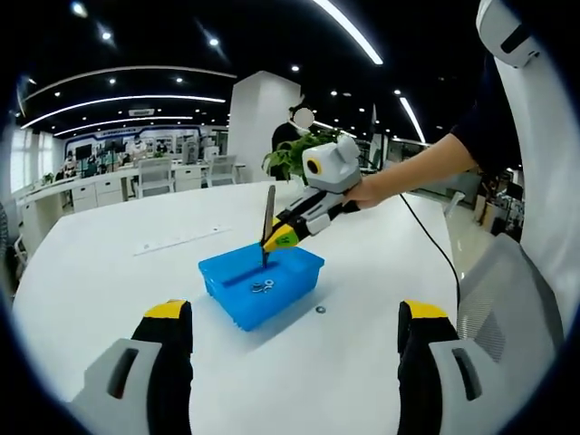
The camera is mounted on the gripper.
**Question:** As seen in the photo, which lies farther from the camera: the spot at pixel 178,121 or the spot at pixel 373,250?
**Answer:** the spot at pixel 178,121

**Question:** Is the spot at pixel 399,296 out past 60 centimetres from the camera?
**Answer:** no

**Question:** Which of the spot at pixel 199,186 or the spot at pixel 134,244 is the shorter distance from the camera?
**Answer:** the spot at pixel 134,244

